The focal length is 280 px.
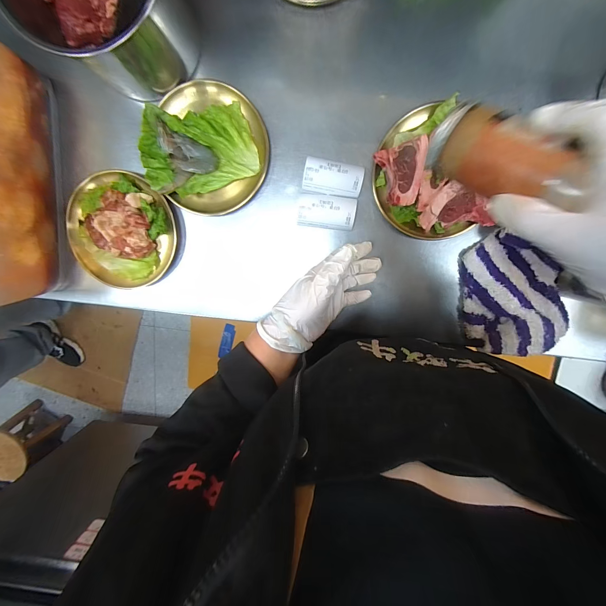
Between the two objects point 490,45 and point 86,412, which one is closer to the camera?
point 490,45

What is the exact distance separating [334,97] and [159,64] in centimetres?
22.4

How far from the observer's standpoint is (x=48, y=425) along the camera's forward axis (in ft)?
4.769

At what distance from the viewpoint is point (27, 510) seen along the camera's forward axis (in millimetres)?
1062

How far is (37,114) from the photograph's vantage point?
1.193 ft

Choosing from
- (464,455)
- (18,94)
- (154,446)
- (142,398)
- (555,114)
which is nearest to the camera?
(464,455)

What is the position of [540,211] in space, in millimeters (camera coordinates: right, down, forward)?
(164, -63, 194)

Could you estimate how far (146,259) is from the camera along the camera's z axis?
41.8 centimetres

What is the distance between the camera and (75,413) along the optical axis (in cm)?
140.8

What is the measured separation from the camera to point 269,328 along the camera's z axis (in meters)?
0.314

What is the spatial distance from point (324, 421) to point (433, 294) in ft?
1.003

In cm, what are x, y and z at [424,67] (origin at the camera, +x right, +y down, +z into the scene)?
(15.7, -30.4, 36.3)

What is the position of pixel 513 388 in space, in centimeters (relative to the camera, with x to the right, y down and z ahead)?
(14.7, 6.0, 19.5)

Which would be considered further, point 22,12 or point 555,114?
point 22,12

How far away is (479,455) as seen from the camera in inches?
5.63

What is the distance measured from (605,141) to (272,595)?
0.967 ft

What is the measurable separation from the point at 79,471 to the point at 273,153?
1.647 metres

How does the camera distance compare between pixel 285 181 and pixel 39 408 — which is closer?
pixel 285 181

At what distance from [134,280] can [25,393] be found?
62.47 inches

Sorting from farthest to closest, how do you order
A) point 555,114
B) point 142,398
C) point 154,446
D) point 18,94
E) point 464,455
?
1. point 142,398
2. point 18,94
3. point 154,446
4. point 555,114
5. point 464,455

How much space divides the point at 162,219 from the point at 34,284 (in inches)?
8.30

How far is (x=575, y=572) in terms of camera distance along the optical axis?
115mm

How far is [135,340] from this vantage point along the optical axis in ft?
4.314
